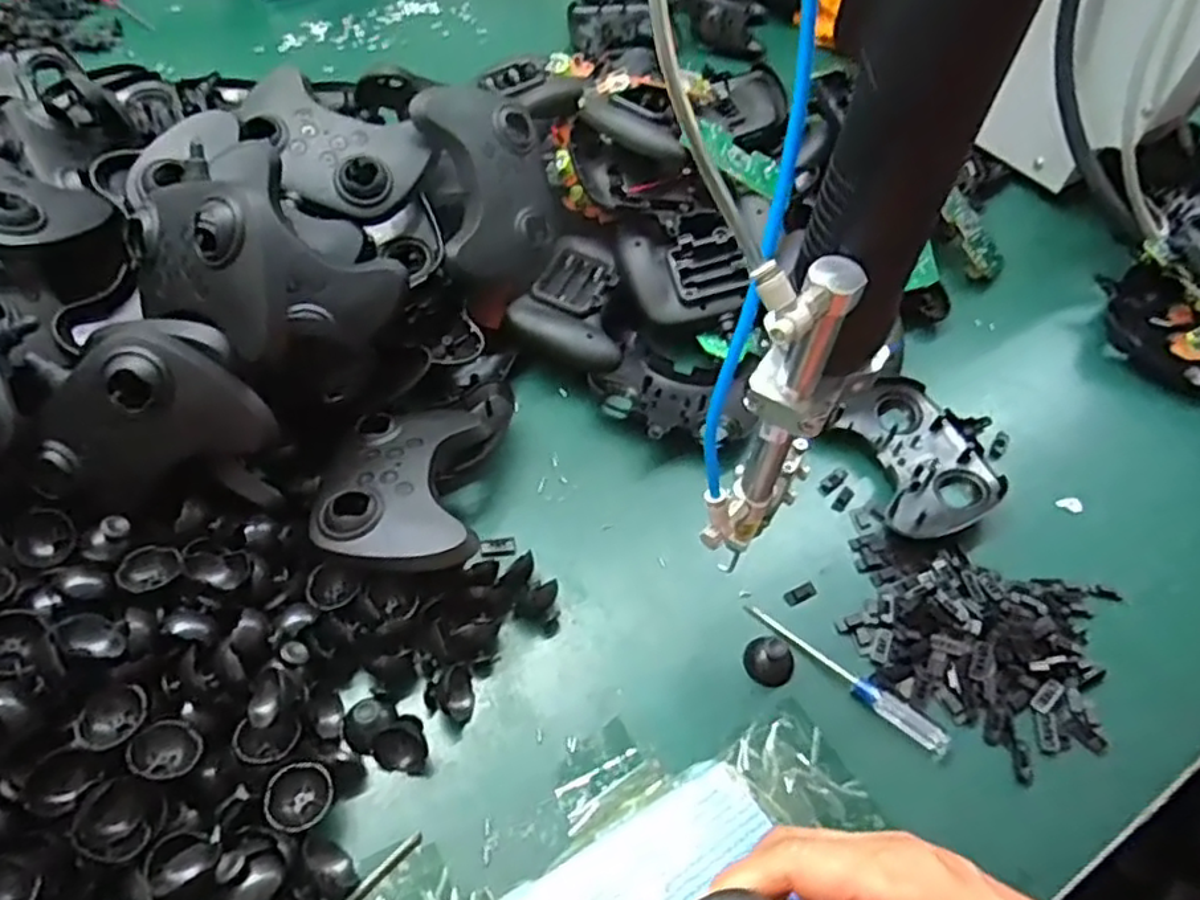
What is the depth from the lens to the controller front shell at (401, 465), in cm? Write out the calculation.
Opposite edges: (313, 544), (508, 392)
Physical span across the line of sight ≈ 14.2 cm
Span in pixels = √((508 − 313)² + (544 − 392)²) = 247 px
Focal length ≈ 790 px
Distance from the camera = focal length × physical span / span in pixels = 790 × 14.2 / 247 = 45.4 cm
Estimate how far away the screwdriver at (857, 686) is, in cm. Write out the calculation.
Opposite edges: (745, 604), (947, 749)
Physical span across the line of sight ≈ 13.0 cm
Span in pixels = √((947 − 745)² + (749 − 604)²) = 249 px
Distance from the camera = focal length × physical span / span in pixels = 790 × 13.0 / 249 = 41.2 cm
